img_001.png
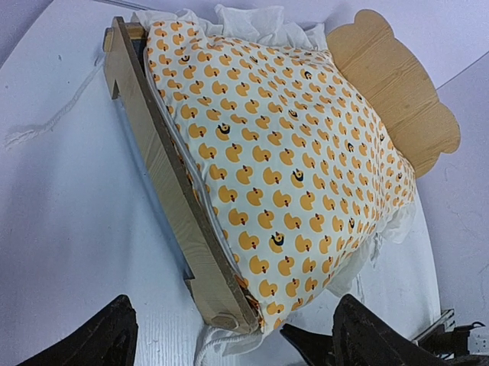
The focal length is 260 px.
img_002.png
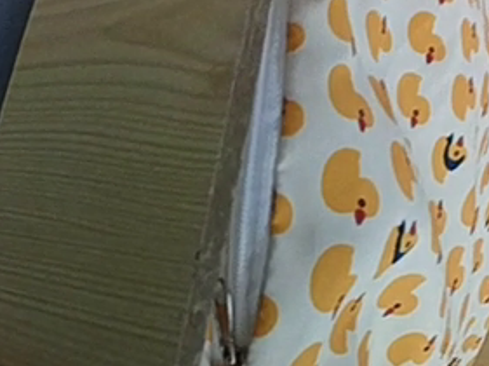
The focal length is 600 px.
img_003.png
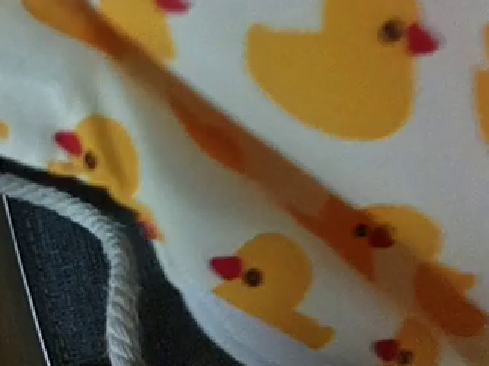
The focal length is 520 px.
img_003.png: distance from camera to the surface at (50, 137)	4.8 cm.
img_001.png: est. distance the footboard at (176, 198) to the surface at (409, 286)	61.1 cm.
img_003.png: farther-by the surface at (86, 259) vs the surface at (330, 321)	8.6 cm.
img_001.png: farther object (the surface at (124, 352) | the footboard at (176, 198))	The footboard at (176, 198).
